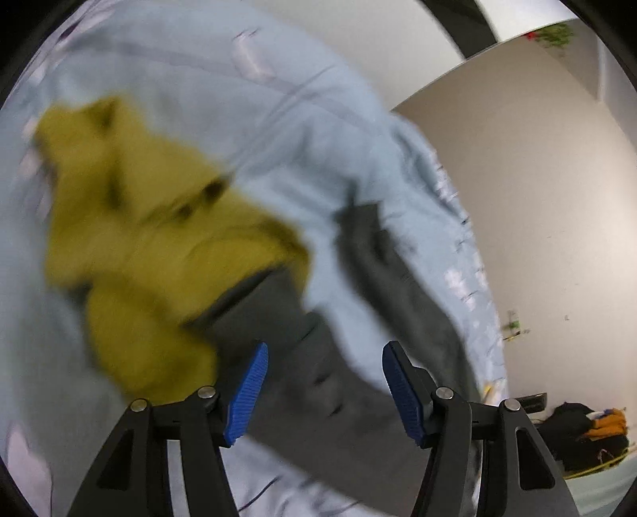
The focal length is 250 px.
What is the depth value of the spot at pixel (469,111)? around 5.3 feet
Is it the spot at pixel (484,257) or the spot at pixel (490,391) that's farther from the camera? the spot at pixel (484,257)
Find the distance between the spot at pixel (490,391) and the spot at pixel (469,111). around 7.7 feet
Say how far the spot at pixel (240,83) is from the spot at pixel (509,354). around 7.4 feet
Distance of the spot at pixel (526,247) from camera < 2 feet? no
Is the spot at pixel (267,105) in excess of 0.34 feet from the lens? yes
